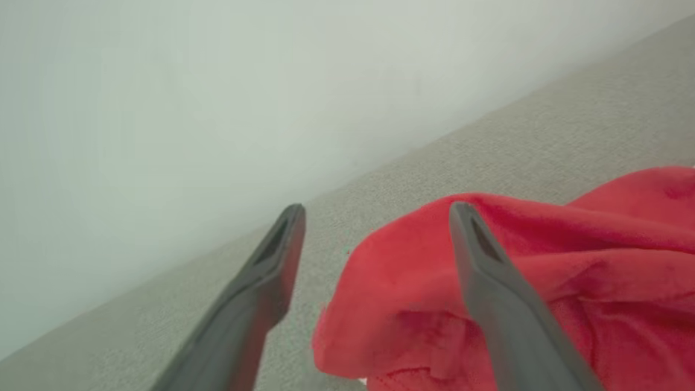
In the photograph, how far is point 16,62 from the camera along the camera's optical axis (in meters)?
0.357

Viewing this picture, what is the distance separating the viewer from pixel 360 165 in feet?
1.719

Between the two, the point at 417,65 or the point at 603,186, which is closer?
the point at 603,186

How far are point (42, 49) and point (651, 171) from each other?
1.748 feet

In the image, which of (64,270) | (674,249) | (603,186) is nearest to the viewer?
(674,249)

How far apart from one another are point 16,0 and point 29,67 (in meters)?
0.061

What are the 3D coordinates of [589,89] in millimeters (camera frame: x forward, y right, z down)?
(360, 258, -114)

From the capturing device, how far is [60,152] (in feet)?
1.330

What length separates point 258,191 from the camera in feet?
1.627

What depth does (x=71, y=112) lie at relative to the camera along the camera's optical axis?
1.283 ft

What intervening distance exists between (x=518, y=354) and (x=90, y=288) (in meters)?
0.562

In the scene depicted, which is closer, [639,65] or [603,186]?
[603,186]

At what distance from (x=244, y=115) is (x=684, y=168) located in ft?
1.387

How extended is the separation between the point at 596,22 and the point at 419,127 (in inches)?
13.03

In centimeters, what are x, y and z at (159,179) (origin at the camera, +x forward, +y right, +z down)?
(45.1, -23.0, -1.9)

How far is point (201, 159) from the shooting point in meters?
0.454

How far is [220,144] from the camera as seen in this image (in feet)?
1.484

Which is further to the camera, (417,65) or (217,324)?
(417,65)

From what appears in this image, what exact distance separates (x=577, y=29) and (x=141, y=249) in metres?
0.709

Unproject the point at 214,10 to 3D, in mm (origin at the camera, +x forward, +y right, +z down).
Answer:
(385, -140, -196)

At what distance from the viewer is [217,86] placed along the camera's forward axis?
0.421 m

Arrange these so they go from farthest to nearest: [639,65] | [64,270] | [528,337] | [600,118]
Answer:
[64,270] > [639,65] > [600,118] > [528,337]

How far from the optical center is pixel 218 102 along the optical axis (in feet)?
1.408
